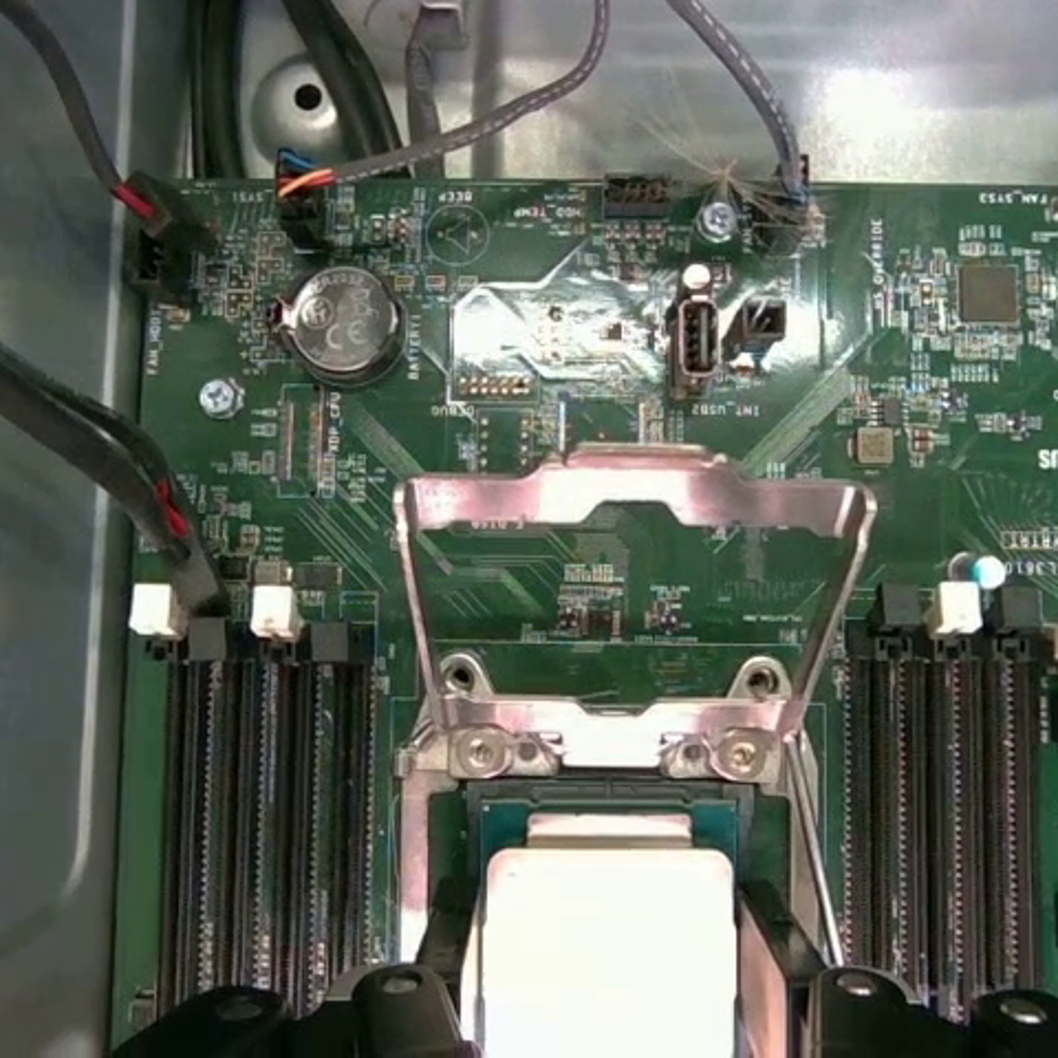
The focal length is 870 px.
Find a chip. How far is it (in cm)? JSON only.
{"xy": [988, 298], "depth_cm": 16.7}
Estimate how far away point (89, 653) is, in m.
0.155
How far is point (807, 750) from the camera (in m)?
0.159
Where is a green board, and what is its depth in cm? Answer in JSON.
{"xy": [532, 298], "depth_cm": 16.7}
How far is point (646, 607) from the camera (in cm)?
16.3
